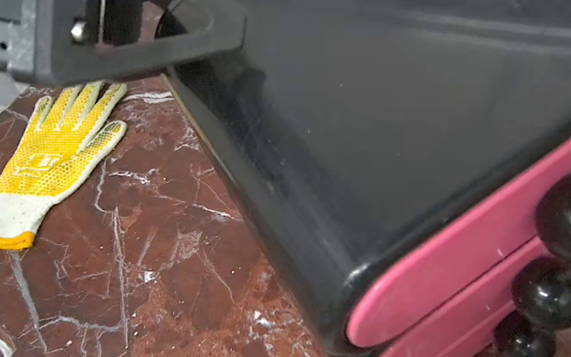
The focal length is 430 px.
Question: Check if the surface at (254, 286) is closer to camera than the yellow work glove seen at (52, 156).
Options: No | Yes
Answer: Yes

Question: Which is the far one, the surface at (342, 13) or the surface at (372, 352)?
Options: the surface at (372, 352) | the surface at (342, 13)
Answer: the surface at (342, 13)

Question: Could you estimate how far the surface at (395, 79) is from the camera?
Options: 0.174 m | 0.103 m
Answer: 0.174 m

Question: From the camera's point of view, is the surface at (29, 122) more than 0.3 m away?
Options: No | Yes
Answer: Yes

